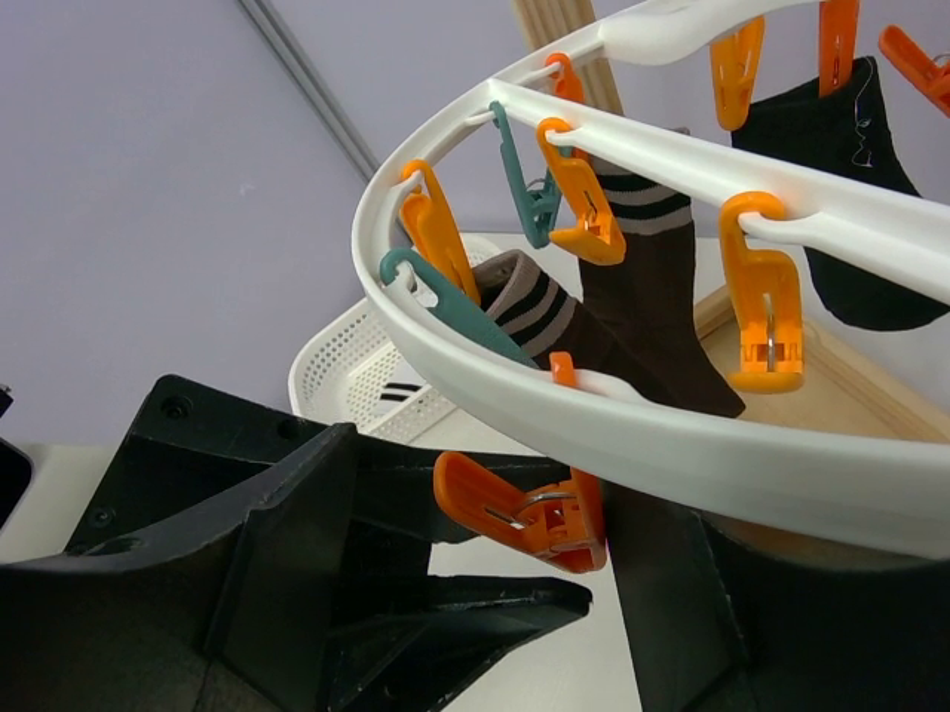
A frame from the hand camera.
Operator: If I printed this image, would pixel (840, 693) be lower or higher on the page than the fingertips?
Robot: lower
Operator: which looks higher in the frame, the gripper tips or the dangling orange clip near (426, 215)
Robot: the dangling orange clip near (426, 215)
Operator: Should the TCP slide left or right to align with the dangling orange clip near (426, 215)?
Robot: left
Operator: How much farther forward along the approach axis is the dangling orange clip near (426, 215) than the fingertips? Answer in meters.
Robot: 0.089
